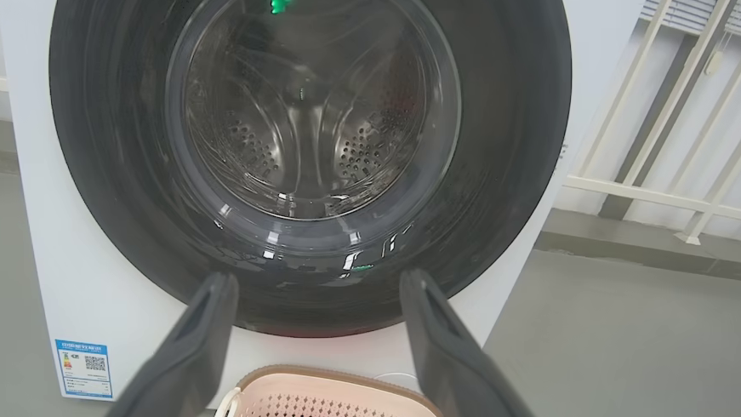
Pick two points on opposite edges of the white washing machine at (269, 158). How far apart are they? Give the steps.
True span ≈ 55.6 cm
Endpoints: (19, 158), (564, 158)
Span in the image = 564 − 19 = 545 px
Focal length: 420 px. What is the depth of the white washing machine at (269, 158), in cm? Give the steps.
Distance from the camera = focal length × true span / span in the image = 420 × 55.6 / 545 = 42.8 cm
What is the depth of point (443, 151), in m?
0.441
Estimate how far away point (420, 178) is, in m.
0.474
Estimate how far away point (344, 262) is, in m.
0.485
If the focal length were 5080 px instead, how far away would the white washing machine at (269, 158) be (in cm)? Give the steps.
Distance from the camera = focal length × true span / span in the image = 5080 × 55.6 / 545 = 518.3 cm
